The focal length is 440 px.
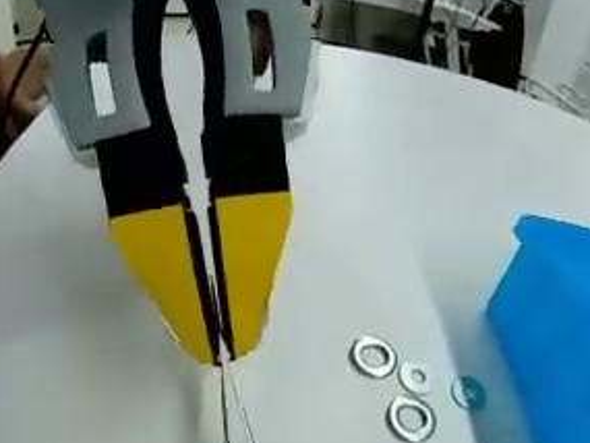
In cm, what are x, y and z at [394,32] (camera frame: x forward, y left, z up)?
(242.5, -59.9, 116.6)

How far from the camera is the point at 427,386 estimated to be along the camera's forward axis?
0.517 ft

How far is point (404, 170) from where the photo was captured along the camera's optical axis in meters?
0.298

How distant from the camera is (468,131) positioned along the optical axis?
398 mm

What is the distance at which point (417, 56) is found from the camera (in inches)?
77.82

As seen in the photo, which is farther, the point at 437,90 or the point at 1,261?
the point at 437,90

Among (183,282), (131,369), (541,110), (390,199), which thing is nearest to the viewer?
(183,282)

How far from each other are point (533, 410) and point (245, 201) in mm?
140

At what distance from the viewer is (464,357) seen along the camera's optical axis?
6.83 inches

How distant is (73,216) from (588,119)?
220.0 centimetres

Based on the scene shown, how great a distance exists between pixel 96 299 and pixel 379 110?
0.997 feet

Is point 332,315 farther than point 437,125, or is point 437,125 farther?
point 437,125

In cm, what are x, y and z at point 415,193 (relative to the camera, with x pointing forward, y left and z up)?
(27.6, -7.7, 2.0)

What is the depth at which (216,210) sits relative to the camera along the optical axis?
0.374 feet

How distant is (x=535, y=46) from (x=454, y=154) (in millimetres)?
4255

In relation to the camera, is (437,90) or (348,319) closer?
(348,319)

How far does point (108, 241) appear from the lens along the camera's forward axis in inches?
7.70

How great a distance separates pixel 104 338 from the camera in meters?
0.151

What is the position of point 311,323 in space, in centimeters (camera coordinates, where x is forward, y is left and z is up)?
(17.5, -0.7, -4.2)

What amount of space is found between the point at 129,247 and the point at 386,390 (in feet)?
0.351

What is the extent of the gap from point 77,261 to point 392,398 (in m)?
0.149

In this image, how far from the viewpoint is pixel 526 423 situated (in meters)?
0.149

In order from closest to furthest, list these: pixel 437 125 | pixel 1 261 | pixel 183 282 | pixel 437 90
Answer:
pixel 183 282, pixel 1 261, pixel 437 125, pixel 437 90
